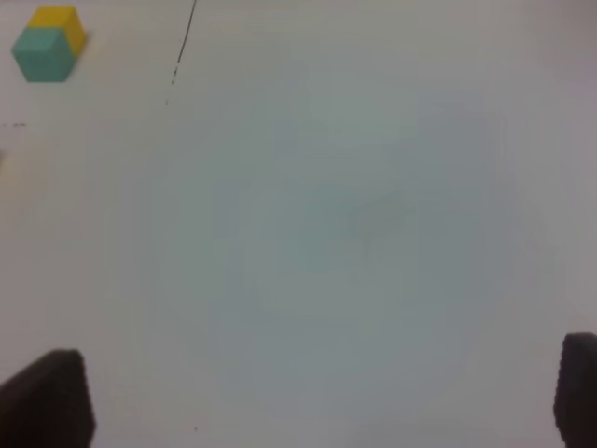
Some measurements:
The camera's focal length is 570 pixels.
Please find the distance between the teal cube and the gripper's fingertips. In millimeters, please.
443 mm.
